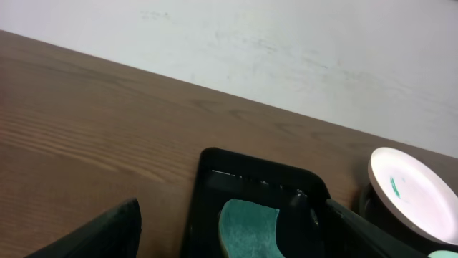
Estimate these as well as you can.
camera-to-green sponge distance: 257 millimeters
L/R offset from the fingertips to the green sponge: 19 millimeters right
the green sponge up/down offset (gripper frame): 137 millimeters down
